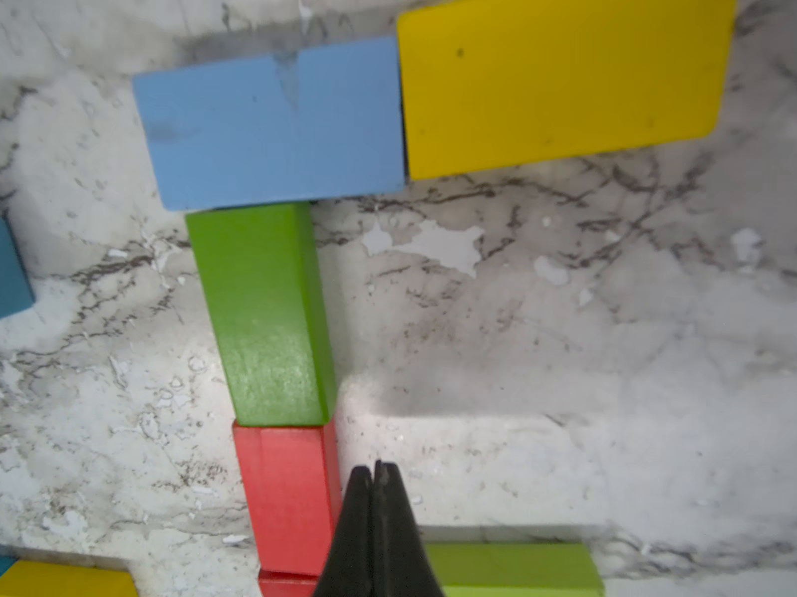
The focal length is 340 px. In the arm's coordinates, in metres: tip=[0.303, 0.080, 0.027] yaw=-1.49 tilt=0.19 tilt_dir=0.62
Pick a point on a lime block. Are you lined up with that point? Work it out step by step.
Lime block: pixel (513, 566)
Where the gripper would land: (373, 433)
Offset right in the picture: about 0.050 m
Offset up in the picture: about -0.042 m
Picture right, in the arm's axes = (cos(yaw), sin(yaw)) = (cos(-1.49), sin(-1.49)) = (0.081, -0.997)
Picture up, in the arm's axes = (-sin(yaw), cos(yaw)) = (0.997, 0.081)
Move = offset right * picture right + offset up * picture up = 0.050 * (0.081, -0.997) + (-0.042) * (0.997, 0.081) = (-0.038, -0.053) m
Goal = tip + move = (0.303, 0.080) + (-0.038, -0.053) = (0.265, 0.027) m
Length of the move = sqrt((-0.038)^2 + (-0.053)^2) = 0.065 m
Lined up (within 0.02 m)? 0.065 >= 0.02, so no
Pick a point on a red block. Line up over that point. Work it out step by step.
Red block: pixel (286, 497)
Where the gripper would land: (373, 433)
Offset right in the picture: about -0.027 m
Offset up in the picture: about -0.015 m
Picture right, in the arm's axes = (cos(yaw), sin(yaw)) = (cos(-1.49), sin(-1.49)) = (0.081, -0.997)
Picture up, in the arm's axes = (-sin(yaw), cos(yaw)) = (0.997, 0.081)
Move = offset right * picture right + offset up * picture up = -0.027 * (0.081, -0.997) + (-0.015) * (0.997, 0.081) = (-0.017, 0.026) m
Goal = tip + move = (0.303, 0.080) + (-0.017, 0.026) = (0.286, 0.106) m
Length of the move = sqrt((-0.017)^2 + 0.026^2) = 0.031 m
Lined up before the move (within 0.02 m)? 0.031 >= 0.02, so no
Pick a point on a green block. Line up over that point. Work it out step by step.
Green block: pixel (265, 315)
Where the gripper would land: (373, 433)
Offset right in the picture: about -0.028 m
Offset up in the picture: about 0.045 m
Picture right, in the arm's axes = (cos(yaw), sin(yaw)) = (cos(-1.49), sin(-1.49)) = (0.081, -0.997)
Picture up, in the arm's axes = (-sin(yaw), cos(yaw)) = (0.997, 0.081)
Move = offset right * picture right + offset up * picture up = -0.028 * (0.081, -0.997) + 0.045 * (0.997, 0.081) = (0.043, 0.032) m
Goal = tip + move = (0.303, 0.080) + (0.043, 0.032) = (0.346, 0.112) m
Length of the move = sqrt(0.043^2 + 0.032^2) = 0.054 m
Lined up before the move (within 0.02 m)? 0.054 >= 0.02, so no
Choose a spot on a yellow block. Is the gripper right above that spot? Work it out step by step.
Yellow block: pixel (557, 88)
Where the gripper would land: (373, 433)
Offset right in the picture: about 0.037 m
Offset up in the picture: about 0.094 m
Picture right, in the arm's axes = (cos(yaw), sin(yaw)) = (cos(-1.49), sin(-1.49)) = (0.081, -0.997)
Picture up, in the arm's axes = (-sin(yaw), cos(yaw)) = (0.997, 0.081)
Move = offset right * picture right + offset up * picture up = 0.037 * (0.081, -0.997) + 0.094 * (0.997, 0.081) = (0.097, -0.029) m
Goal = tip + move = (0.303, 0.080) + (0.097, -0.029) = (0.400, 0.051) m
Length of the move = sqrt(0.097^2 + (-0.029)^2) = 0.101 m
Lined up (within 0.02 m)? 0.101 >= 0.02, so no
